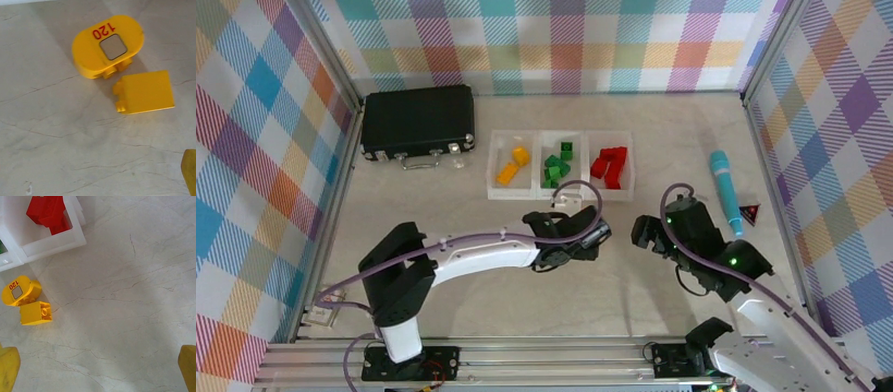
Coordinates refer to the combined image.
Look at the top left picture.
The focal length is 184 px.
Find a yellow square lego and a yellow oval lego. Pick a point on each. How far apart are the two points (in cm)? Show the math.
Yellow square lego: pixel (144, 91), depth: about 14.9 cm
Yellow oval lego: pixel (108, 46), depth: about 15.3 cm
Gap across the image: about 4.8 cm
Depth gap = 15.3 - 14.9 = 0.4 cm
Distance = sqrt(gap across the image^2 + depth gap^2) = sqrt(4.8^2 + 0.4^2) = 4.8 cm
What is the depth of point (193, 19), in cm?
19.3
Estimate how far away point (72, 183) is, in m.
0.167
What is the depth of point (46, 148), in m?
0.171
